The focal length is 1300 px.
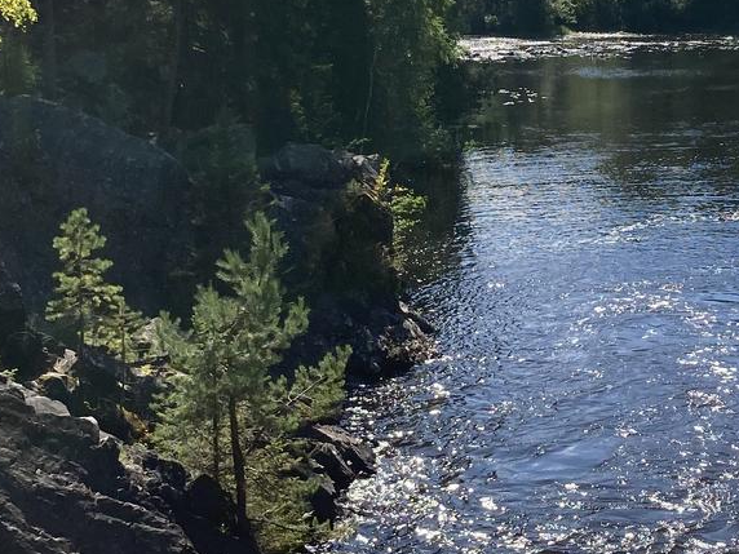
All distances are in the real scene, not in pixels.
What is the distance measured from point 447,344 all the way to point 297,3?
20135 millimetres

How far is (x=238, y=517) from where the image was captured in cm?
1980

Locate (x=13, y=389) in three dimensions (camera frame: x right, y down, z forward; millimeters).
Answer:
(-4646, 1459, 17639)

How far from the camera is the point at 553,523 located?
27972 mm

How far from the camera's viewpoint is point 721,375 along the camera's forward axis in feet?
119

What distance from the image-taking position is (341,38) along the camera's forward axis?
198 ft

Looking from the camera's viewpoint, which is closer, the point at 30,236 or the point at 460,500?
the point at 460,500

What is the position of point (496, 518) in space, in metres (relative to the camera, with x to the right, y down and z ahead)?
(2.78, 5.23, 28.37)

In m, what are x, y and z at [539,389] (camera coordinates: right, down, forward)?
(4.76, 3.14, 36.23)

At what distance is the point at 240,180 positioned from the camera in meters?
40.5

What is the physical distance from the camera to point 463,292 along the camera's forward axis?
46422 millimetres

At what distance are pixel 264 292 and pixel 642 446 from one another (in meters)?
14.7

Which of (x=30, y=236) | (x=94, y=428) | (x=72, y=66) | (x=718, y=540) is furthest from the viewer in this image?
(x=72, y=66)

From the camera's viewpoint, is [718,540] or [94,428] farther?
[718,540]

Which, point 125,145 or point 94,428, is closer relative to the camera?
point 94,428

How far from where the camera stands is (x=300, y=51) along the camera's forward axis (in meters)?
55.3

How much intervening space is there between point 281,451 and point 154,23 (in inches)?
1275

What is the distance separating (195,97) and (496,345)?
57.3 feet

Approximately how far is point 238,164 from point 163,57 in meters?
11.2

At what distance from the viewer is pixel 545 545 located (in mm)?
27007

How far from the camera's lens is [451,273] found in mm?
48981

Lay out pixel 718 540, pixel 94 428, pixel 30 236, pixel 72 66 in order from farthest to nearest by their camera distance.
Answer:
1. pixel 72 66
2. pixel 30 236
3. pixel 718 540
4. pixel 94 428

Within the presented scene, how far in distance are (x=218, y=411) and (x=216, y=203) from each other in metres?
20.0
